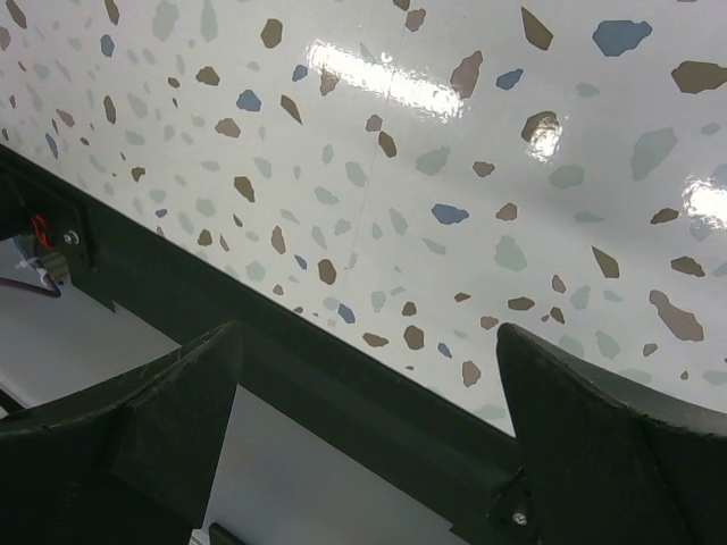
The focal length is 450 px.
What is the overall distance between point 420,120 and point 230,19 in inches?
4.79

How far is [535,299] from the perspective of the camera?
0.755 feet

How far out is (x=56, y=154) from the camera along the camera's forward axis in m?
0.383

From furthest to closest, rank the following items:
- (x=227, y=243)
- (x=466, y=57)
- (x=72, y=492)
1. (x=227, y=243)
2. (x=466, y=57)
3. (x=72, y=492)

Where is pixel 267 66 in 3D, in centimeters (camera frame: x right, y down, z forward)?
(-5.7, -11.6, 24.2)

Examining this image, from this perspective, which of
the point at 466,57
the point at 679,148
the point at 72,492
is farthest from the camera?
the point at 466,57

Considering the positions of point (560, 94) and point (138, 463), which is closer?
point (138, 463)

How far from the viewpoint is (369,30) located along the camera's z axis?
0.207 metres

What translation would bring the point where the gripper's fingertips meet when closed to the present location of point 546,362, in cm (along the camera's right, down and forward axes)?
(4.3, 0.2, -4.3)

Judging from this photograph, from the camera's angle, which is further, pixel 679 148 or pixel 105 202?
pixel 105 202

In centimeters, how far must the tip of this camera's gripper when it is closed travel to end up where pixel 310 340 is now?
18.7

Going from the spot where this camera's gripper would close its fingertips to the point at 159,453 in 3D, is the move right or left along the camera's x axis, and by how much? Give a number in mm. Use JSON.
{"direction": "left", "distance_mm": 43}

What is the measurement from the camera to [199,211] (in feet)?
1.071

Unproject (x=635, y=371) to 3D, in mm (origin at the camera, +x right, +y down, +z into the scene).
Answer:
(132, 46, 222)

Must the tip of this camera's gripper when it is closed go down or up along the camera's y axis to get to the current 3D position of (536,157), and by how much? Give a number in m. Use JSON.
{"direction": "up", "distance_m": 0.072}

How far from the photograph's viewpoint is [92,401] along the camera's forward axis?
0.082m

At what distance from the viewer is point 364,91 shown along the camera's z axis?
0.222 m

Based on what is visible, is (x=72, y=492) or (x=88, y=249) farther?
(x=88, y=249)

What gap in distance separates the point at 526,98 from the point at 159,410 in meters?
0.180

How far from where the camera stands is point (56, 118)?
35.8cm

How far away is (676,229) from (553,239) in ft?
0.160

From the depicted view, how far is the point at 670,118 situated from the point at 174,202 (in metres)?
0.311

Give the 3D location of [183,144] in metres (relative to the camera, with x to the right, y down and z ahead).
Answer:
(-0.129, -0.092, 0.302)

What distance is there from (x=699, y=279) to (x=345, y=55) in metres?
0.191

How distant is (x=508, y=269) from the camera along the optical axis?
0.754 feet

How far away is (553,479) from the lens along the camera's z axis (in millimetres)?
103

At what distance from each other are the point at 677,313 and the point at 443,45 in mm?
159
